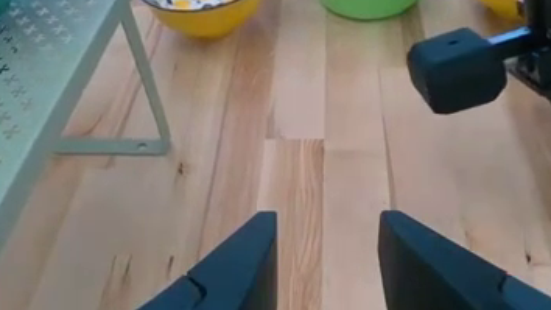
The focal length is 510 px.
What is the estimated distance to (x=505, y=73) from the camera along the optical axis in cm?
25.4

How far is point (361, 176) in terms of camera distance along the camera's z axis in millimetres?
346

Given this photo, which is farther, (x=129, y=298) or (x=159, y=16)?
(x=159, y=16)

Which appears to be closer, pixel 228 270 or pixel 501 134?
pixel 228 270

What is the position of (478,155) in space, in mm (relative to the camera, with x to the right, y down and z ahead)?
(142, 0, 349)

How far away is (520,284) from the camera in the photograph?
7.2 centimetres

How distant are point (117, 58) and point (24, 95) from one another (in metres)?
0.248

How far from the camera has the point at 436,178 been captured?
13.35 inches

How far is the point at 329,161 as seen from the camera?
0.358m

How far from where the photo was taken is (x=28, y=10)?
27.0 centimetres

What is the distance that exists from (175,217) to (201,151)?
59 mm

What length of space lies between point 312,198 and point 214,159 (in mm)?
80

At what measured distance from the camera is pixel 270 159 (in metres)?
0.364

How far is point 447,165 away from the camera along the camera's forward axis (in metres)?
0.345

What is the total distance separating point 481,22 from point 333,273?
11.08 inches

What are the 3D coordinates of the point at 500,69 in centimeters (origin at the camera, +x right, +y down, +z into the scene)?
(11.5, -4.4, 25.3)

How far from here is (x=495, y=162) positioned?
0.342 metres

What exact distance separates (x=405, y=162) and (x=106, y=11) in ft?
0.704

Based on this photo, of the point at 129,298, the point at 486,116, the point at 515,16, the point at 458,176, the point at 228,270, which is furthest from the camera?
the point at 515,16

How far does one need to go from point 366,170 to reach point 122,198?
17.1cm

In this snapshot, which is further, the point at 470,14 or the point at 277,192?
the point at 470,14

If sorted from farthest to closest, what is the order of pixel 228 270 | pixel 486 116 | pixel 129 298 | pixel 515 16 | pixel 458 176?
pixel 515 16 → pixel 486 116 → pixel 458 176 → pixel 129 298 → pixel 228 270

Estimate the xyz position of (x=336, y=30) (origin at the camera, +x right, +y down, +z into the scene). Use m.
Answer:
(0.057, -0.114, 0.459)
